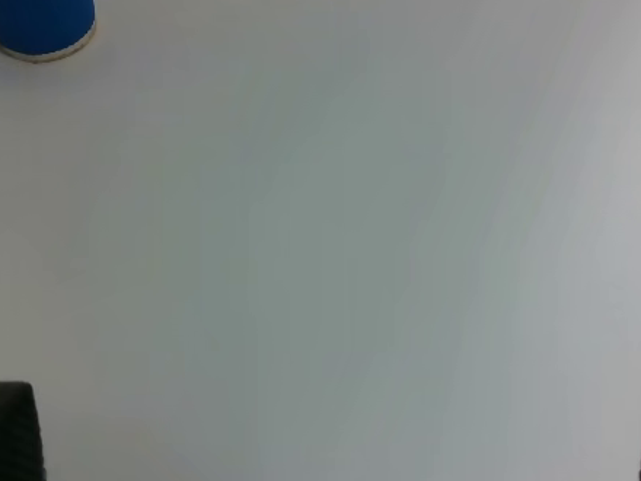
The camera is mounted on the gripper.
the spot at (93, 293) camera depth (centimeters) = 40.0
the spot at (573, 303) distance to camera (centimeters) = 39.1
more remote of the spot at (185, 235) and the spot at (424, 424) = spot at (185, 235)
the spot at (77, 130) distance from lens (centimeters) = 46.0
the spot at (82, 85)-the spot at (474, 468) closer to camera = spot at (474, 468)
